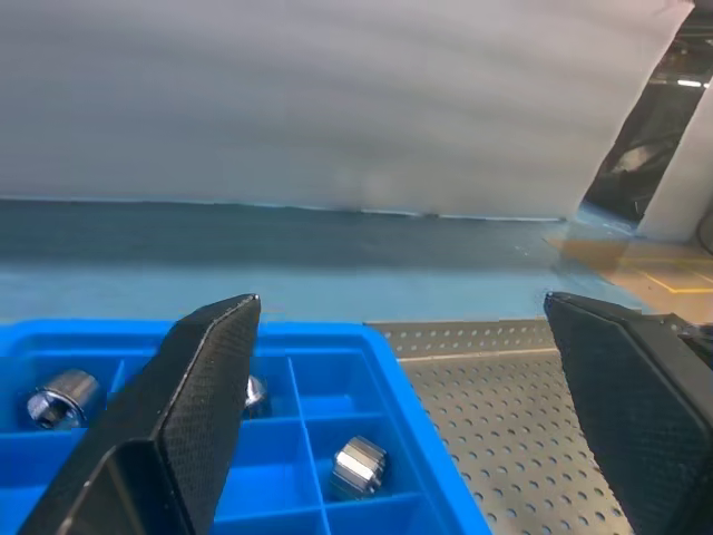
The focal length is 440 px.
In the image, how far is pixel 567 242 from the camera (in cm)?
81.3

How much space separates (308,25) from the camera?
55.6cm

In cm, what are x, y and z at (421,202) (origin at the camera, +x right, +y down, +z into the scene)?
(11.3, -11.7, 75.9)

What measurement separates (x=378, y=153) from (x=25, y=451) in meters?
0.579

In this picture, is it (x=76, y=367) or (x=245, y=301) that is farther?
(x=76, y=367)

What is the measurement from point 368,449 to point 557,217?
0.811 meters

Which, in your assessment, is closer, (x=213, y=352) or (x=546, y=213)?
(x=213, y=352)

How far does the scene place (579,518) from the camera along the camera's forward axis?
275 millimetres

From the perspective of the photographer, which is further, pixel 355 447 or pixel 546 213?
pixel 546 213

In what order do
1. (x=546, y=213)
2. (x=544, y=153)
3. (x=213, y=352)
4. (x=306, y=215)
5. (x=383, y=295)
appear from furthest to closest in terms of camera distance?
(x=546, y=213) > (x=544, y=153) > (x=306, y=215) > (x=383, y=295) > (x=213, y=352)

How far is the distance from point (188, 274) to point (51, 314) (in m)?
0.129

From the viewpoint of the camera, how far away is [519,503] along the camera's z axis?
0.275m

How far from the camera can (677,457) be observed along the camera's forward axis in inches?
2.45

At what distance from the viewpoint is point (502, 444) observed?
320 mm

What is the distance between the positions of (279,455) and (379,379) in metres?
0.077

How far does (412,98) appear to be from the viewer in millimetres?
656

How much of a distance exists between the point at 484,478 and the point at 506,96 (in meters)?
0.616

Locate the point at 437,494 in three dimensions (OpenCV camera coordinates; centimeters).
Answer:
(3.9, 11.0, 21.0)

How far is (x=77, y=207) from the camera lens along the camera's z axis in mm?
548

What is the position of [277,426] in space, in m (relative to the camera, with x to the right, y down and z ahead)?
(-0.044, 0.089, 0.246)

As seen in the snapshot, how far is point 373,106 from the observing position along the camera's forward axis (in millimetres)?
642

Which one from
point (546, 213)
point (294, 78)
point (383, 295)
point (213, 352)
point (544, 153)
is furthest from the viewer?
point (546, 213)

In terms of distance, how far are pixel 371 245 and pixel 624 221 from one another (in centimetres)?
75.1
